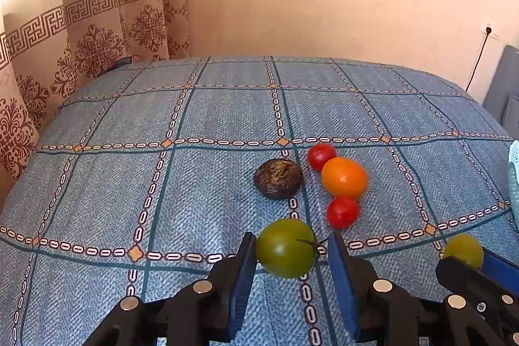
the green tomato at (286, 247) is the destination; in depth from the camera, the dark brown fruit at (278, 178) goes closer
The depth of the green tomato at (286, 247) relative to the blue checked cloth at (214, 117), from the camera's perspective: closer.
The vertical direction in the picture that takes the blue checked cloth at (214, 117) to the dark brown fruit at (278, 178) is down.
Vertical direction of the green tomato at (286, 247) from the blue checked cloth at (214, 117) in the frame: down
